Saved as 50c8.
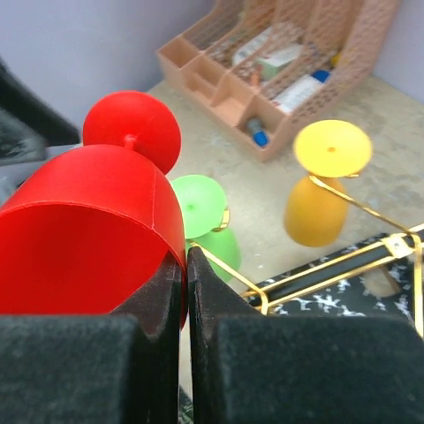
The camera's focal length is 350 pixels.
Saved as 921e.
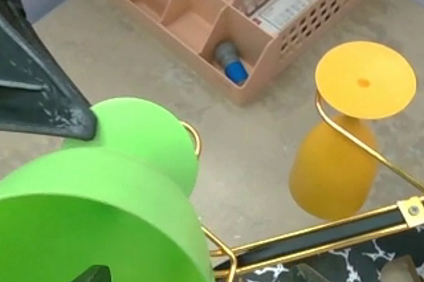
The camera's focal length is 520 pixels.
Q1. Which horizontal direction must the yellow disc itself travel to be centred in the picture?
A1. left

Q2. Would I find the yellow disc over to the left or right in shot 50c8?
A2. right

